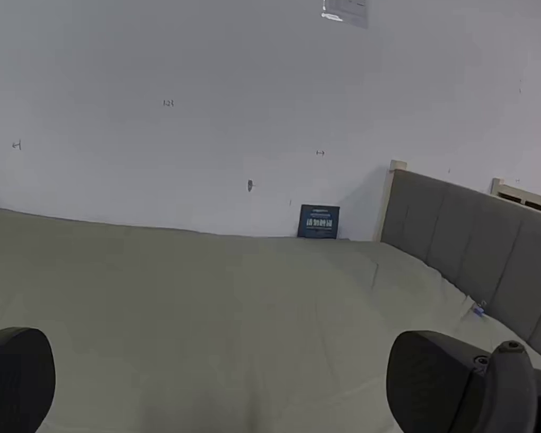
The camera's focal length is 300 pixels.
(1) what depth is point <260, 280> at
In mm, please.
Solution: The range from the camera to point <260, 280> is 790 millimetres.
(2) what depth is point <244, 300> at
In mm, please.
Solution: The range from the camera to point <244, 300> is 681 millimetres.
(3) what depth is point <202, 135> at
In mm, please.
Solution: The range from the camera to point <202, 135> is 1059 millimetres.
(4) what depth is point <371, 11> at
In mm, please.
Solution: The range from the camera to point <371, 11> is 1058 millimetres.
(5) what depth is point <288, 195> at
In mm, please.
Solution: The range from the camera to point <288, 195> is 1201 millimetres.
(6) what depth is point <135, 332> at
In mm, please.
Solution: The range from the camera to point <135, 332> is 497 millimetres.
